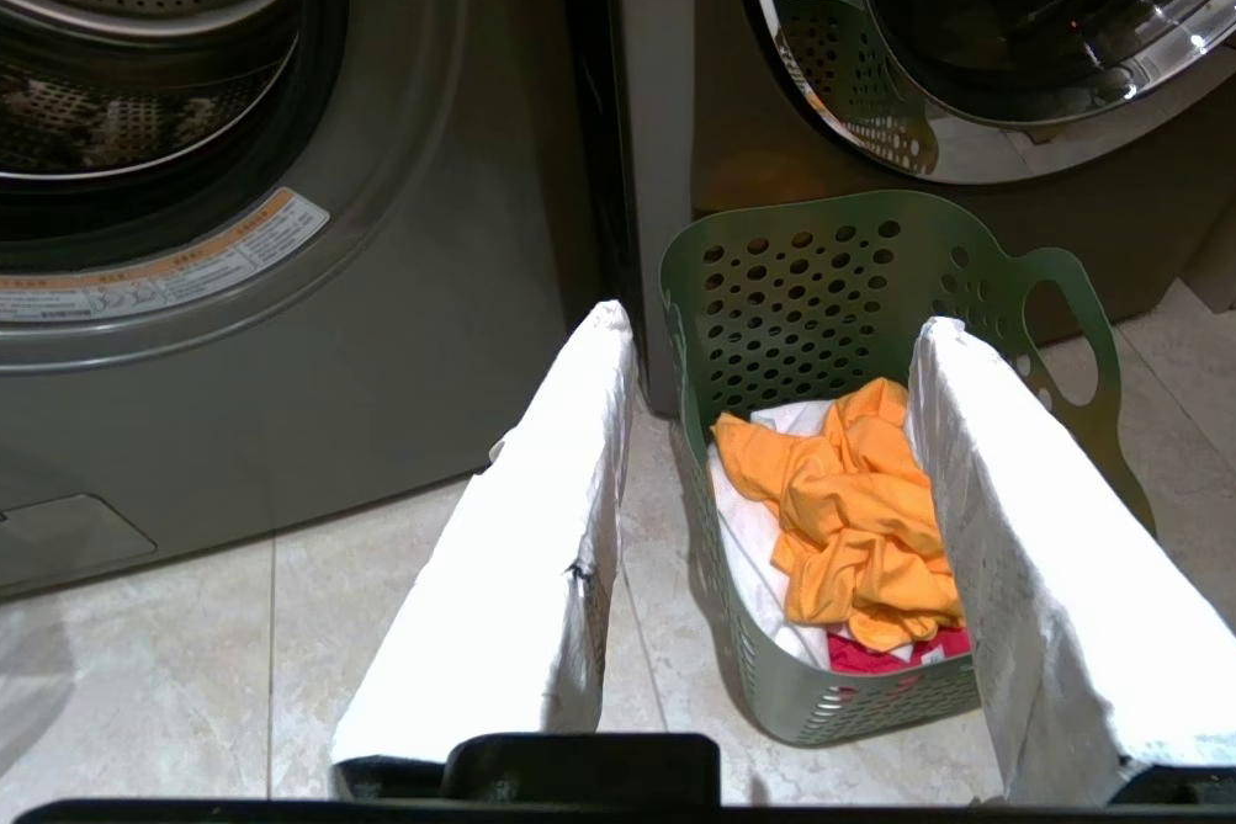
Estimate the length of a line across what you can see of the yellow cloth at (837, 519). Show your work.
Physical size ≈ 18.3 cm
Endpoints: (816, 436), (870, 647)
Size in the image = √((870 − 816)² + (647 − 436)²) = 218 px
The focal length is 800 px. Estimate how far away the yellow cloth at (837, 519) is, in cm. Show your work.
Depth = focal length × physical size / size in the image = 800 × 18.3 / 218 = 67.2 cm
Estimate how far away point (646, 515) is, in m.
0.821
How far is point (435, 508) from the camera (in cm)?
82.5
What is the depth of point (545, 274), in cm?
67.0
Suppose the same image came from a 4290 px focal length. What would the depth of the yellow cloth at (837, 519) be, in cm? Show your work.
Depth = focal length × physical size / size in the image = 4290 × 18.3 / 218 = 360.1 cm
